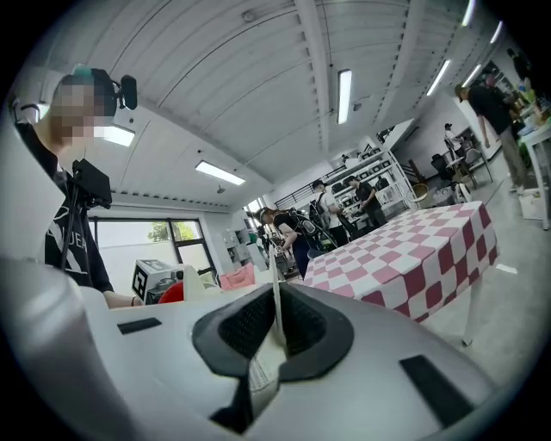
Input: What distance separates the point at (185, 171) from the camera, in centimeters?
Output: 216.2
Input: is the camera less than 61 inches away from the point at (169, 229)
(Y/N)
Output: N
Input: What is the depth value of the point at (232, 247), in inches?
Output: 138.1
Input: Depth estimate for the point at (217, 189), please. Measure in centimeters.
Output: 326.8
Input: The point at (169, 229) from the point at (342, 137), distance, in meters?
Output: 5.339
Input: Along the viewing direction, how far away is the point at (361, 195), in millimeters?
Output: 2360
